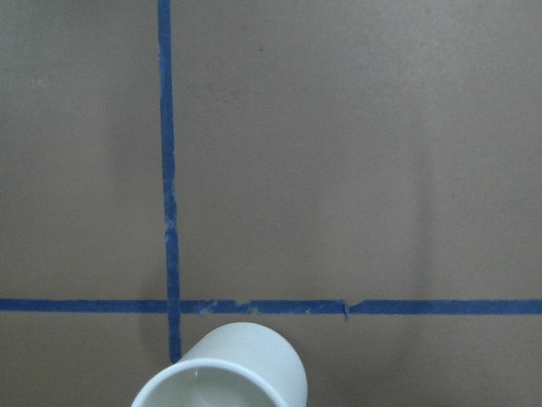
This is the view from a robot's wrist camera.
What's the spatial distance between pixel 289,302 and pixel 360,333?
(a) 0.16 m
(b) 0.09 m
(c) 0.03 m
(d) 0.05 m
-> (d)
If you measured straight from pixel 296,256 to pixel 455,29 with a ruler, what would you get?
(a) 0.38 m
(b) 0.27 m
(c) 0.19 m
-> (c)
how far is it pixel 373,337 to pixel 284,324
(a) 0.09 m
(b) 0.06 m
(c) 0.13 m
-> (b)
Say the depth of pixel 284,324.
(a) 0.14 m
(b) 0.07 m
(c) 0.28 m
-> (c)
